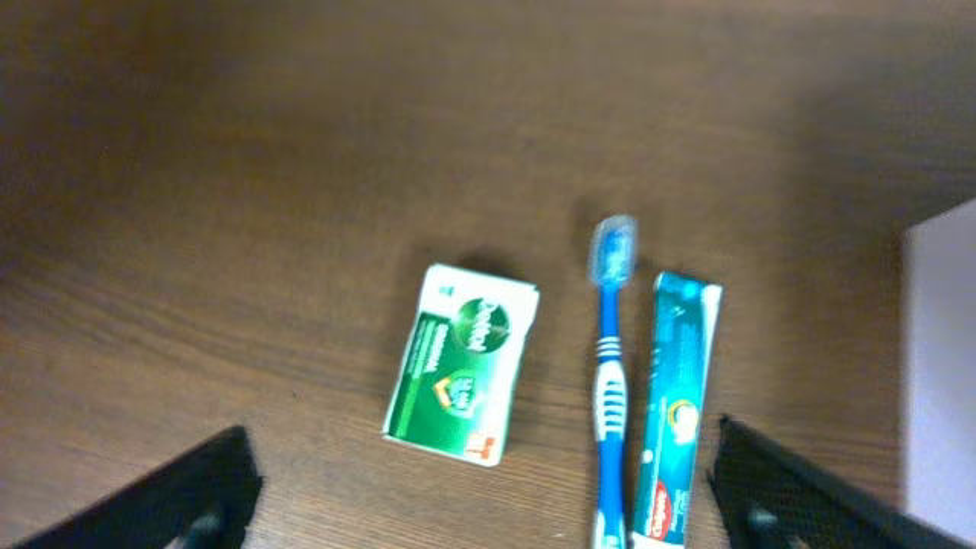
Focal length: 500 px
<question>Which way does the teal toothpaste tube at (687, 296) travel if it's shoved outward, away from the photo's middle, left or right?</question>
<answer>Right.</answer>
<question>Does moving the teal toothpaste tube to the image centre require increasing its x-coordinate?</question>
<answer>No.</answer>
